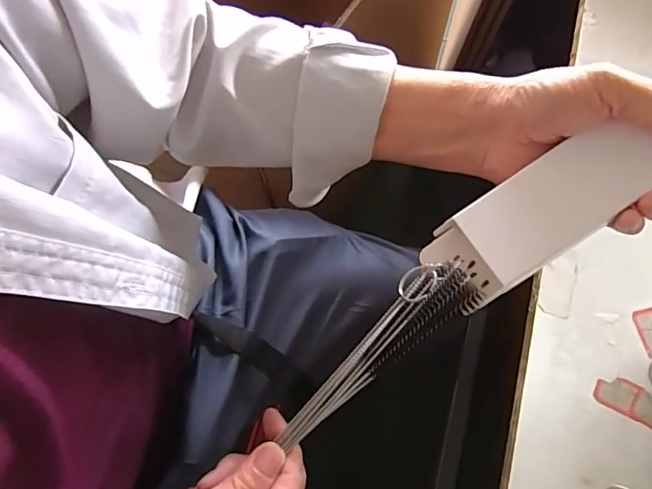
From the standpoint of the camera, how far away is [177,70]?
11.55 inches

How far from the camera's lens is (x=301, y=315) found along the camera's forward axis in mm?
474

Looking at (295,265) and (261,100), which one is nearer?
(261,100)

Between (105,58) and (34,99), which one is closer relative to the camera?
(34,99)

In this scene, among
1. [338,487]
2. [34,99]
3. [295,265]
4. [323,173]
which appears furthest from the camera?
[338,487]

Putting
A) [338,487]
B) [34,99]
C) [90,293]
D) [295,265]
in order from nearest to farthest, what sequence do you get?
[34,99] → [90,293] → [295,265] → [338,487]

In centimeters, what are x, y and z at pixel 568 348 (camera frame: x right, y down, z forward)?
(17.4, 7.5, 33.3)

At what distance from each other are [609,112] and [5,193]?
287 millimetres

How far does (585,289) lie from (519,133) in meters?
0.14

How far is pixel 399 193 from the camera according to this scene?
105.6cm

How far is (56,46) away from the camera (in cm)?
23.2

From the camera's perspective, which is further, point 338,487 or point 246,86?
point 338,487

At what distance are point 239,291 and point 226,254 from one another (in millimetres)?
41

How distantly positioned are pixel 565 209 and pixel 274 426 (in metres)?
0.23

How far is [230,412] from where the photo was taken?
416 mm

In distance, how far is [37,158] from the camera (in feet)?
0.71

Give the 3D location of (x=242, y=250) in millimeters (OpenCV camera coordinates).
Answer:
(-79, 5, 464)

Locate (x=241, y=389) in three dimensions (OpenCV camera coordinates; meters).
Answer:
(-0.073, 0.127, 0.425)

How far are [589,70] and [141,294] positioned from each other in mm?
272

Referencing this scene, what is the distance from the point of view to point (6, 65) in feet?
0.67

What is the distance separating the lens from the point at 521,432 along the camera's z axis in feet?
1.05

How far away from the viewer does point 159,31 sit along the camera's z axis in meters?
0.30

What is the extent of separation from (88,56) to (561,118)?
0.823ft
